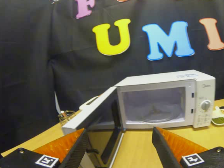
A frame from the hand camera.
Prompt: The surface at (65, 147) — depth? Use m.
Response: 0.104 m

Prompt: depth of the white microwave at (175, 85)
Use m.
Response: 0.411 m

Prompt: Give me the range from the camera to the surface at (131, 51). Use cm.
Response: 88.6 cm

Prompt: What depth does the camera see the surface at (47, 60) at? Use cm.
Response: 100.7 cm

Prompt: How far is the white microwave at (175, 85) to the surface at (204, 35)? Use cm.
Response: 63.9 cm

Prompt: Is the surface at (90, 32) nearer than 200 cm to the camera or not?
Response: yes

